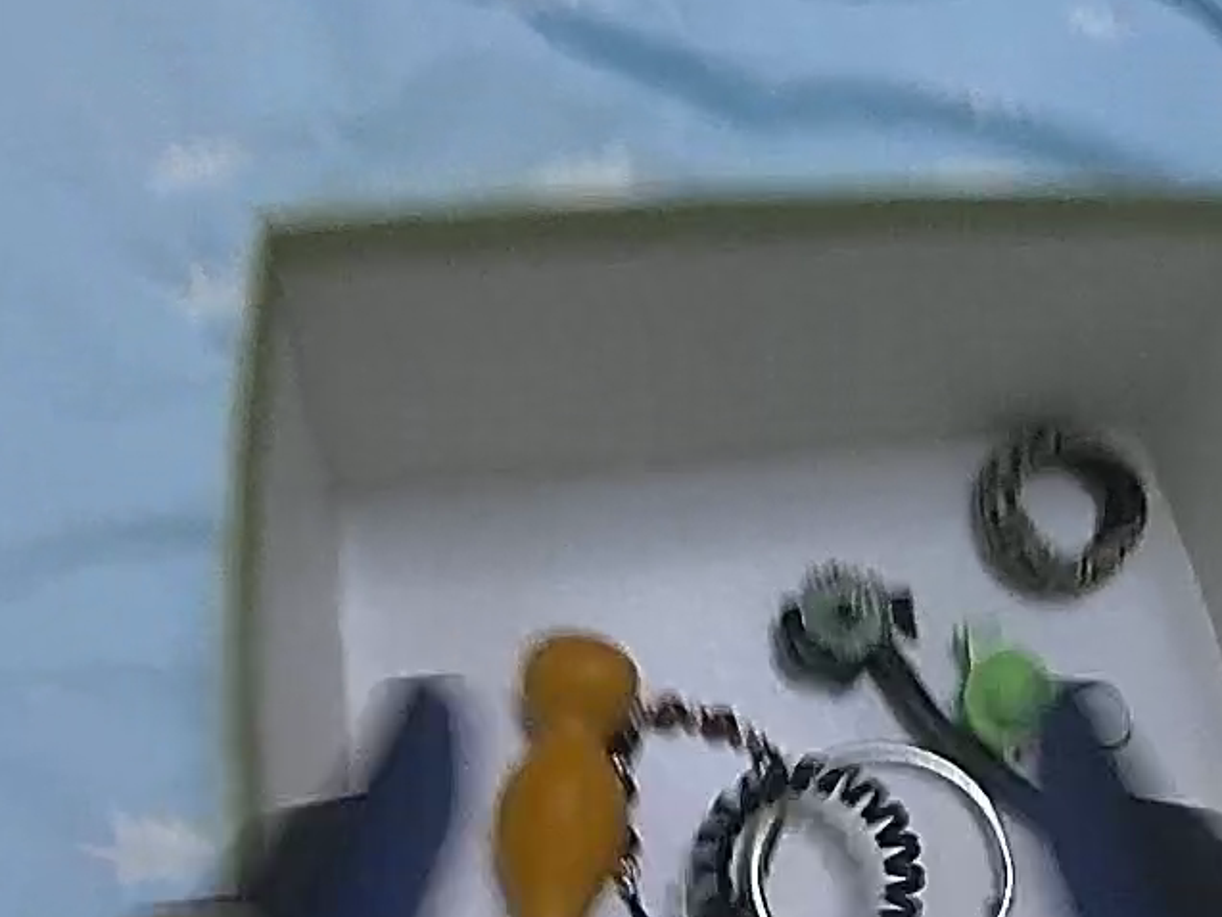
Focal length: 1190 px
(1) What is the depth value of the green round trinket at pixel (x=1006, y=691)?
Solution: I'd estimate 11.5in.
